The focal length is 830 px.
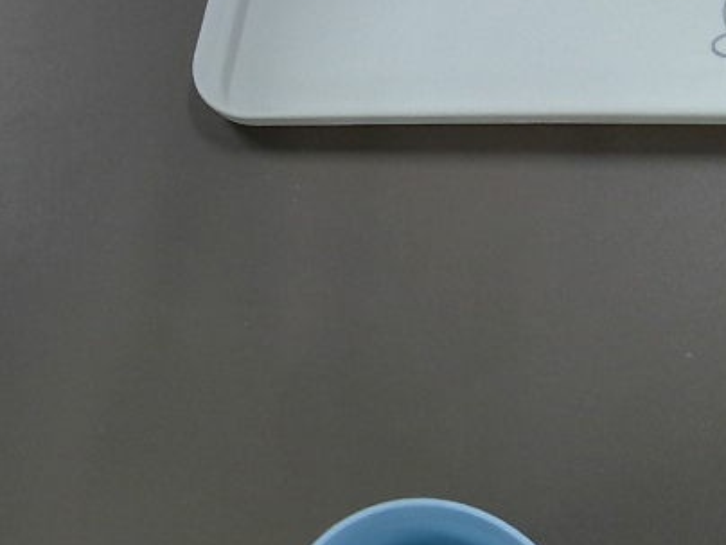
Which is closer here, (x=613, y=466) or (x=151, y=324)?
(x=613, y=466)

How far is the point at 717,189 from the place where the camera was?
315mm

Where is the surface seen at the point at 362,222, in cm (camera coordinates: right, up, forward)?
(0.0, 2.0, 33.8)

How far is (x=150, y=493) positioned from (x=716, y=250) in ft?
0.74

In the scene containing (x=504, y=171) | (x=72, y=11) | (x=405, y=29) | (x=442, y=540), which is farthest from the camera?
(x=72, y=11)

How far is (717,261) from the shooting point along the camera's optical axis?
304 millimetres

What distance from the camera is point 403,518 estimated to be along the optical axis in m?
0.21

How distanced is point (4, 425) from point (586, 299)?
235 mm

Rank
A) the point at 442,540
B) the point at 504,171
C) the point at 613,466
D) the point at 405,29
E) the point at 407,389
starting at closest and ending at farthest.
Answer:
the point at 442,540 → the point at 613,466 → the point at 407,389 → the point at 504,171 → the point at 405,29

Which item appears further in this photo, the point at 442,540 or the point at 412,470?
the point at 412,470

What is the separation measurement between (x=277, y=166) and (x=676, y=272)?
6.47 inches

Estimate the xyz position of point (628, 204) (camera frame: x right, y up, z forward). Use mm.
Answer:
(100, 26, 320)

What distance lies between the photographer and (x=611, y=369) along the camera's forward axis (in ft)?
0.97

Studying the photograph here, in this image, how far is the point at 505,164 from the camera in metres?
0.34

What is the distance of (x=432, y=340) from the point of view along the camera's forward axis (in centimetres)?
31.2

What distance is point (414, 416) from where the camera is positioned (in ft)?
0.99

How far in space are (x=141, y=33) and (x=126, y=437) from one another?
0.20 meters

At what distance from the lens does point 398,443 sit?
299 millimetres

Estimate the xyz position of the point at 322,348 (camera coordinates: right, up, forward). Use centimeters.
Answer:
(-1.6, -2.9, 31.9)

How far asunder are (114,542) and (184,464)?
0.124 ft

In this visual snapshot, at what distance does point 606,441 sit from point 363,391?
8.6 centimetres

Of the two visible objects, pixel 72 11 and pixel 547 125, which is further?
pixel 72 11

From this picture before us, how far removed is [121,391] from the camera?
1.076 feet
